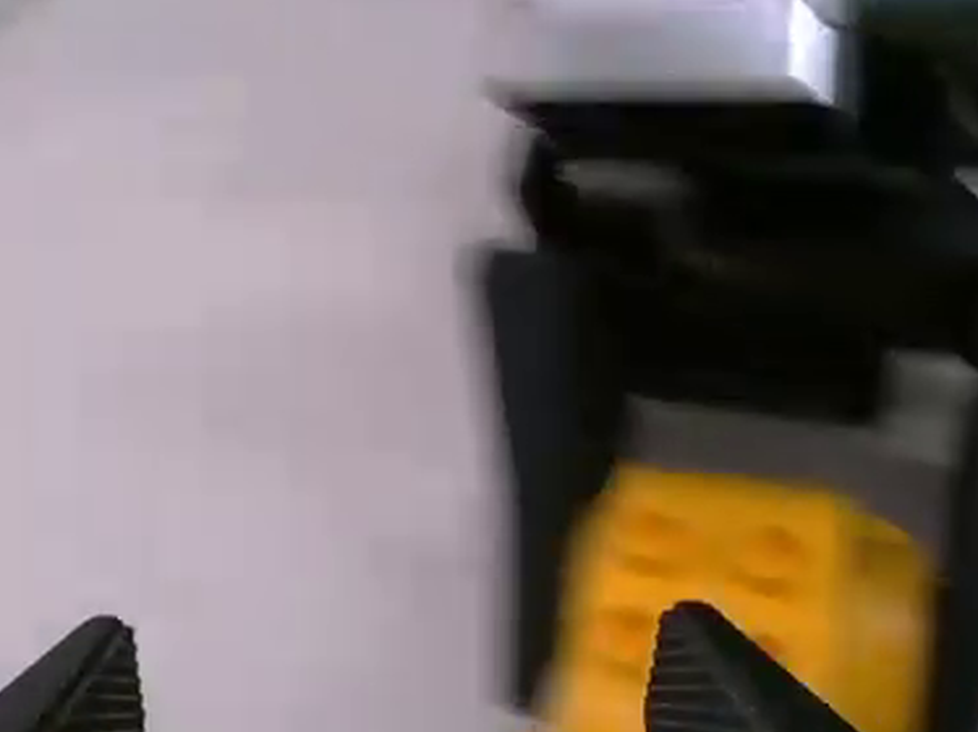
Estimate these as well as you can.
the yellow curved block at pixel (x=819, y=579) forward offset from fingertips along the tool axis - 5.1 centimetres
fingertip-to-yellow curved block at pixel (x=819, y=579) lateral offset - right by 6.5 centimetres
